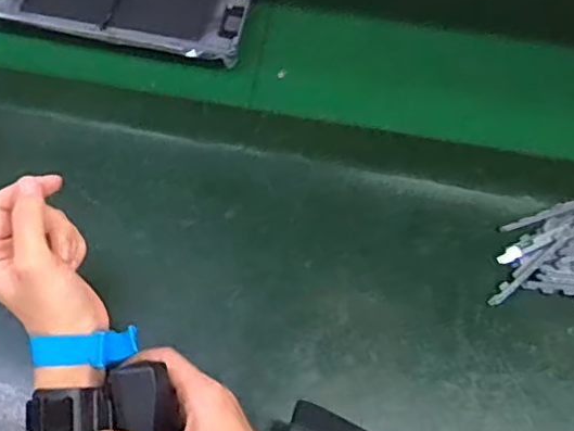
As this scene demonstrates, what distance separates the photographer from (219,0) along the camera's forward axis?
0.626 m

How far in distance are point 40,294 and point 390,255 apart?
0.916 ft

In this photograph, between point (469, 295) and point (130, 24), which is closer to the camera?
point (469, 295)

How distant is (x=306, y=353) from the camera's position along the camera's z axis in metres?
0.502

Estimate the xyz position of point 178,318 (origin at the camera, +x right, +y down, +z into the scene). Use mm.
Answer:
(-88, 82, 511)

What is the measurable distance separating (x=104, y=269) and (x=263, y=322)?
136 mm

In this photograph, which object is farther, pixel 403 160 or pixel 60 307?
pixel 403 160

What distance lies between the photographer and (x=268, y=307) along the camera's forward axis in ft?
1.699

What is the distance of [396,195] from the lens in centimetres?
56.6

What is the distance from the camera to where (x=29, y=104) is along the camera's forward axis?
0.566 metres

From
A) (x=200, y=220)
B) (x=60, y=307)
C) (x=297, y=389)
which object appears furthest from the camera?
(x=200, y=220)

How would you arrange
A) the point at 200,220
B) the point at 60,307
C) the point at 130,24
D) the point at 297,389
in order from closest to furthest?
the point at 60,307 < the point at 297,389 < the point at 200,220 < the point at 130,24

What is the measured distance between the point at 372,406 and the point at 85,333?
0.718 feet

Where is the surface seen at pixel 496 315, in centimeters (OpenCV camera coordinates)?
(15.6, 7.8, 53.7)

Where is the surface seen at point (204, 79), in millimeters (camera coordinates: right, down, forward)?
(-79, -125, 613)

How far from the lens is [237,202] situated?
0.550 metres

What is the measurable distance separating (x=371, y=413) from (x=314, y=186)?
0.611 feet

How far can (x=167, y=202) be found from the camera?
1.788ft

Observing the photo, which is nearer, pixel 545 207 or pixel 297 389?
pixel 297 389

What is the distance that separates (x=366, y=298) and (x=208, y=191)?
154 millimetres

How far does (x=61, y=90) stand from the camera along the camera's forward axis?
0.578 m

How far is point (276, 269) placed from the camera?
53.2cm

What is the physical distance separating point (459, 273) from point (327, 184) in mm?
125
